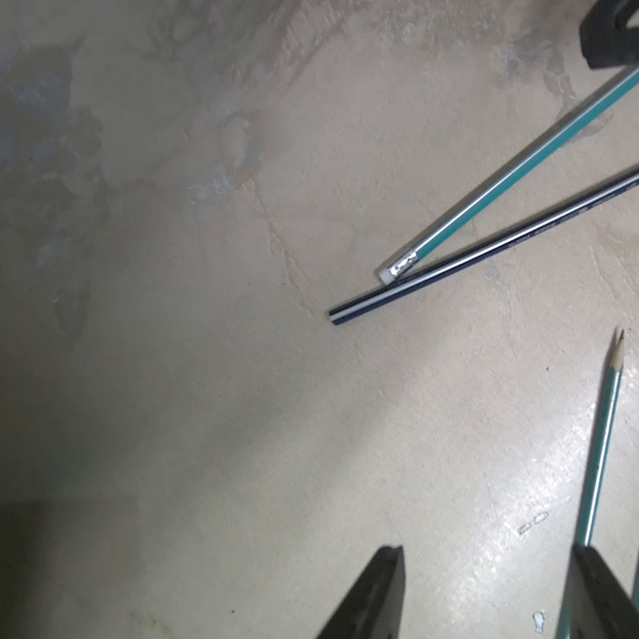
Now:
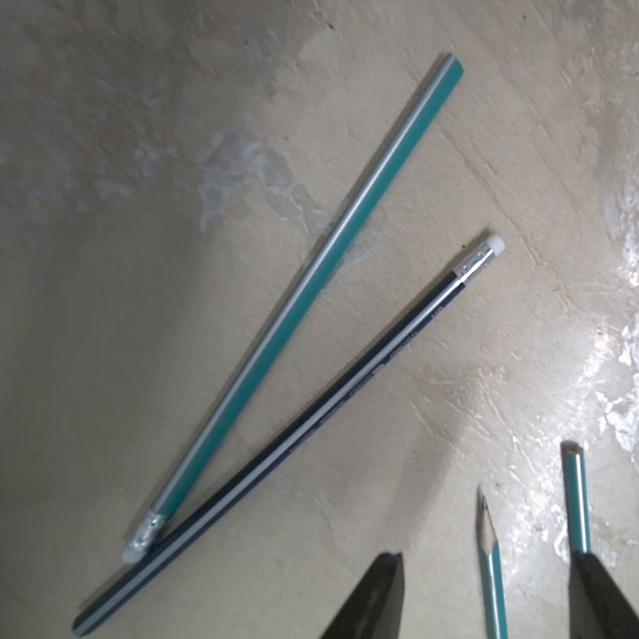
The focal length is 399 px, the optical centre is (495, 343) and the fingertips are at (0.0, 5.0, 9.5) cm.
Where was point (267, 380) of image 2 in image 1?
[505, 195]
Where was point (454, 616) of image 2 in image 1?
[572, 419]
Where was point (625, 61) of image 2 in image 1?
out of view
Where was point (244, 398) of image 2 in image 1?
[487, 201]
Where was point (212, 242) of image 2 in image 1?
[502, 92]
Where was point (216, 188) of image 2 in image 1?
[516, 59]
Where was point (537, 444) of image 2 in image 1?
out of view
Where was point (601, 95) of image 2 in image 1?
out of view
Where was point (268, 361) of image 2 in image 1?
[510, 183]
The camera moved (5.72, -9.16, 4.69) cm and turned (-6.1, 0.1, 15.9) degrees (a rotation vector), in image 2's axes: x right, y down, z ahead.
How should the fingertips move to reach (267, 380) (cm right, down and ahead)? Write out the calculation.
Same point in image 1: (505, 195)
Lens distortion: small
Without the rotation = (505, 195) rotated by (6.1, -0.1, -15.9) degrees = (456, 148)
Disparity in y = 148 - 380 = -232 px
Pixels from centre = 148 - 343 = -195 px
Depth = (focal length * move down - pixels from centre * move ahead) / disparity = (399 * (-9.16) - (-195) * 4.69) / (-232) = (-3654.84 - (-914.55)) / (-232) = -2740.29 / (-232) = 11.8 cm
Right of the camera = (x - centre x) * depth / focal length = (267 - 495) * 11.8 / 399 = -6.7 cm
Down from the camera = (y - centre y) * depth / focal length = (380 - 343) * 11.8 / 399 = 1.1 cm
Offset = (right, down, depth) - fingertips = (-6.7, 1.1, 11.8) - (0.0, 5.0, 9.5) = (-6.7, -3.9, 2.3) cm
If I closed now, would that point be between the fingertips? no
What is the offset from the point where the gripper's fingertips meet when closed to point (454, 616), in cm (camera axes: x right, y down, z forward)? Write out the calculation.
Same point in image 1: (572, 419)
Lens distortion: small
Without the rotation = (572, 419) rotated by (6.1, -0.1, -15.9) degrees = (582, 353)
Disparity in y = 353 - 616 = -263 px
Pixels from centre = 353 - 343 = 10 px
Depth = (focal length * move down - pixels from centre * move ahead) / disparity = (399 * (-9.16) - 10 * 4.69) / (-263) = (-3654.84 - 46.9) / (-263) = -3701.74 / (-263) = 14.1 cm
Right of the camera ~ -1.4 cm
Down from the camera ~ 9.0 cm
Offset = (right, down, depth) - fingertips = (-1.4, 9.0, 14.1) - (0.0, 5.0, 9.5) = (-1.4, 4.0, 4.6) cm
If I closed now, would that point be between the fingertips? no
